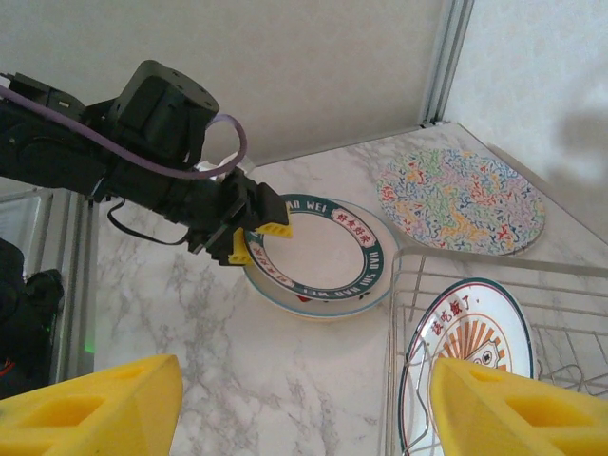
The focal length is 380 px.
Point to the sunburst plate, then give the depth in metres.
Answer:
(465, 337), 0.333 metres

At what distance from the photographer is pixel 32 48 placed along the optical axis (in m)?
0.508

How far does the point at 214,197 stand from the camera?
0.373 m

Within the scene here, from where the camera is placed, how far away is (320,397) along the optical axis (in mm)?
399

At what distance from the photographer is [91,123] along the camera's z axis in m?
0.299

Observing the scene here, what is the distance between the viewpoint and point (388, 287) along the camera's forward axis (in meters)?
0.441

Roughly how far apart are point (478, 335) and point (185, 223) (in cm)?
28.9

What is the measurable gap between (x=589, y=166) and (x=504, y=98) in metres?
0.188

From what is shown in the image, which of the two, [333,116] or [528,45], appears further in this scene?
[333,116]

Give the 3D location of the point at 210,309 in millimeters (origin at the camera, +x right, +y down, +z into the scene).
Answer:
(-119, 100, 478)

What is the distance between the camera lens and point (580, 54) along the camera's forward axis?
502 millimetres

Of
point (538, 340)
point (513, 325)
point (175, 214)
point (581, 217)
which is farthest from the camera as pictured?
point (581, 217)

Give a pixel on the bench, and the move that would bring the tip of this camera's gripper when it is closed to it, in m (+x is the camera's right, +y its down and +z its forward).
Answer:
[237,351], offset (-0.078, 0.105, 0.344)

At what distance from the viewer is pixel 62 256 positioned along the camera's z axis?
54.6 cm

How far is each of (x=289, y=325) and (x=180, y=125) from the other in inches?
10.62

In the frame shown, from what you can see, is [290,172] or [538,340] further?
[290,172]

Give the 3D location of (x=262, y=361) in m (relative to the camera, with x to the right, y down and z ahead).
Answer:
(-0.047, 0.149, 0.428)

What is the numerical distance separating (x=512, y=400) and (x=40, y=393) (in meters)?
0.089

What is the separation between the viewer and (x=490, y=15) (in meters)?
0.629
